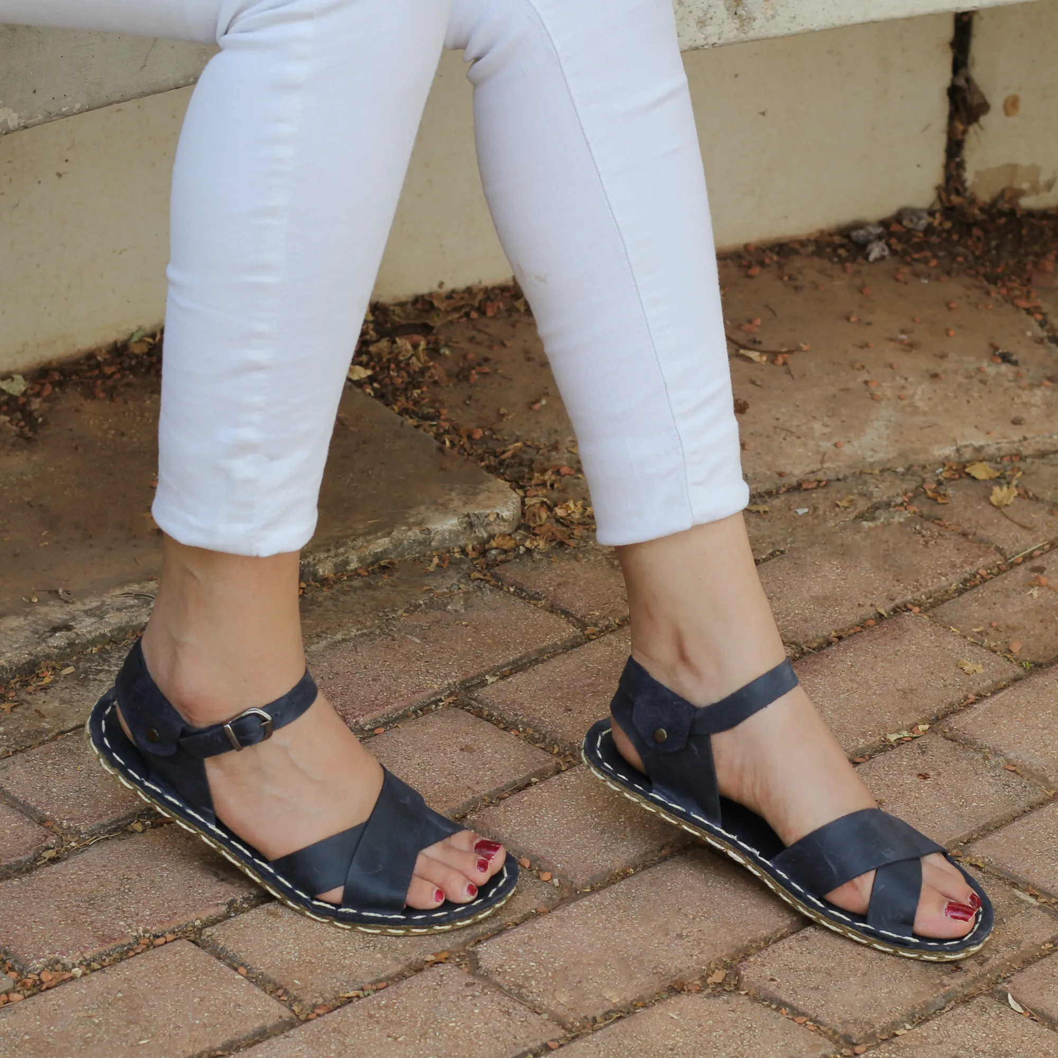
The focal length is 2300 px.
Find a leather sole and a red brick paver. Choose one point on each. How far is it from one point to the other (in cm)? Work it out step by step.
Leather sole: at (218, 843), depth ≈ 120.1 cm
Red brick paver: at (349, 951), depth ≈ 117.1 cm
Offset across the image ≈ 8.7 cm
Depth offset = 120.1 - 117.1 = 3.0 cm
Distance = √(offset across the image² + depth offset²) = √(8.7² + 3.0²) = 9.2 cm
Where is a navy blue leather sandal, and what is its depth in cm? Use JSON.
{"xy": [309, 866], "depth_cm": 118.3}
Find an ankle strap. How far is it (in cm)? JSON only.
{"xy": [187, 737], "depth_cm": 118.0}
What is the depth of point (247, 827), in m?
1.190
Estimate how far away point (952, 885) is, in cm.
119.1
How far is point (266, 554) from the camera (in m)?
1.098
